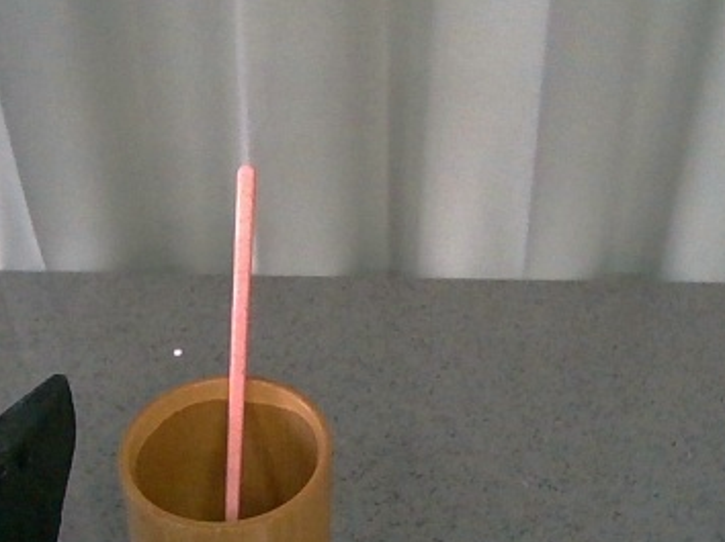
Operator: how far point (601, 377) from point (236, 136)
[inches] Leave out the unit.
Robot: 11.8
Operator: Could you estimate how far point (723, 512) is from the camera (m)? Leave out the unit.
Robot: 0.456
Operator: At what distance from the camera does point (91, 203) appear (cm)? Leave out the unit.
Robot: 61.8
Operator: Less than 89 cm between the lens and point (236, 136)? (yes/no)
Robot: Yes.
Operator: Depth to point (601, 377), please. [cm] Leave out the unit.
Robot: 54.7
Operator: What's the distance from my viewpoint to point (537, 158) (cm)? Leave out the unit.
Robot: 58.2
